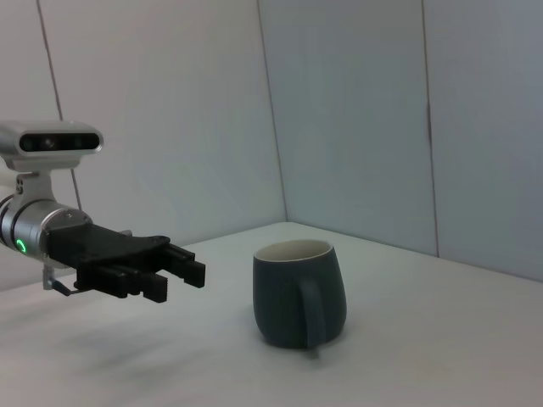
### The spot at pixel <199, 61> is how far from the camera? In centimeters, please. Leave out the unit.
91.6

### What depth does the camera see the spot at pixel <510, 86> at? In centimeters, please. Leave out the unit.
55.8

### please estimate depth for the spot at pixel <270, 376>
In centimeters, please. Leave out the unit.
44.4

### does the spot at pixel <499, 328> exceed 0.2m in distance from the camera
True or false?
true

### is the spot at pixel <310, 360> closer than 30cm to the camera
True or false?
false

